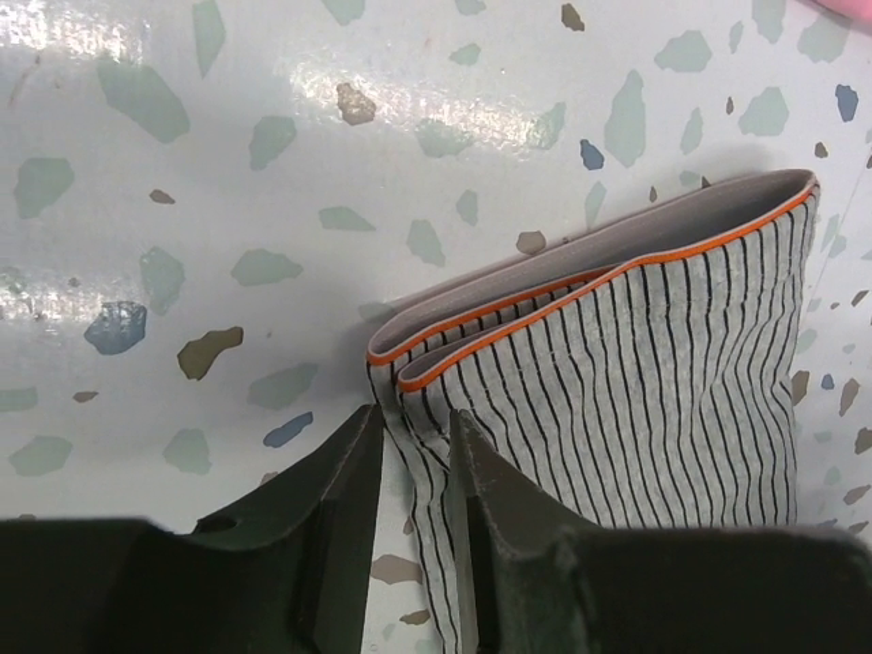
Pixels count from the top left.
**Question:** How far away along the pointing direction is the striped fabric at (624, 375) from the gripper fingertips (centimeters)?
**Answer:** 3.1

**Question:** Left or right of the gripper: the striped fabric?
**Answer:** right

